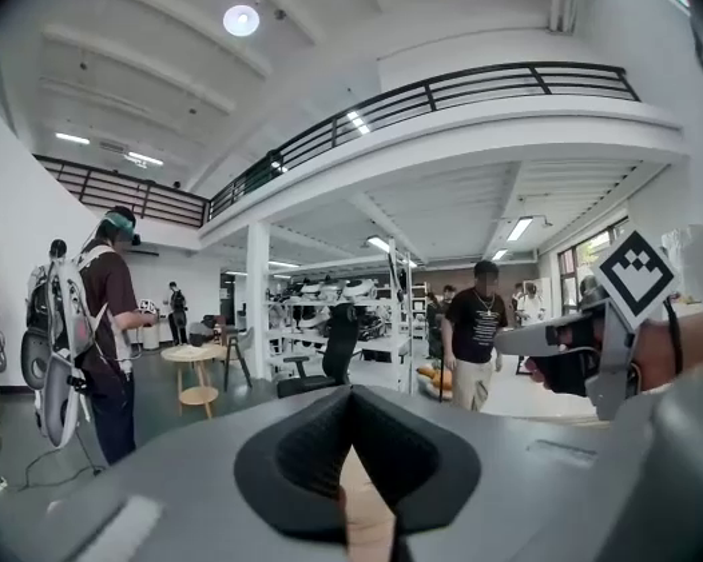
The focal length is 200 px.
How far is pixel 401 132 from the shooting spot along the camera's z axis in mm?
1610

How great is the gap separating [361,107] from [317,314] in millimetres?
2829

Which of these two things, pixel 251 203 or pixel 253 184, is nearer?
pixel 251 203

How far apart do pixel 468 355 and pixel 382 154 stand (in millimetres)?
2029

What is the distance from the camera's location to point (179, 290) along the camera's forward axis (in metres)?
3.981

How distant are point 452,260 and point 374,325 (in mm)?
5287

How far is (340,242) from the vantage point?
16.361 feet

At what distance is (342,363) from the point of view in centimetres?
151.6

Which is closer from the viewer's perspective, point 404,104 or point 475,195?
point 404,104

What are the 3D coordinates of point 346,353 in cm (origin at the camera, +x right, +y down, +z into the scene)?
(-3.7, 56.7, 152.1)

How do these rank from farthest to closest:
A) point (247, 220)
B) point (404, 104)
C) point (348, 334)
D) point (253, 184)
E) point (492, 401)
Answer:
1. point (253, 184)
2. point (247, 220)
3. point (492, 401)
4. point (404, 104)
5. point (348, 334)

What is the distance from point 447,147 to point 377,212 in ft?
5.346

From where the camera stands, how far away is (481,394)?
1.488m

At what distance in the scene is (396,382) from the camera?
1.705 meters

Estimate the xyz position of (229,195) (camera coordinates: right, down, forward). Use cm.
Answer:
(-270.0, -190.6, 388.3)

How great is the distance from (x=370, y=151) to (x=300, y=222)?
2145mm

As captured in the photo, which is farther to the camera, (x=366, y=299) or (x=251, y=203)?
(x=251, y=203)

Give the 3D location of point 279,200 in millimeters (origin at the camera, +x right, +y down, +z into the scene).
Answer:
(-961, -1085, 2534)

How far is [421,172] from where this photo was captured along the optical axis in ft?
5.762

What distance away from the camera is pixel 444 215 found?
10.995ft

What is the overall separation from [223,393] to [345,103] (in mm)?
6427

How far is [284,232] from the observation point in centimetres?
387.0

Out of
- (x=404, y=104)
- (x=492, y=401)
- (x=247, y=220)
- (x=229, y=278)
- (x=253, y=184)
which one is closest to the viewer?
(x=404, y=104)
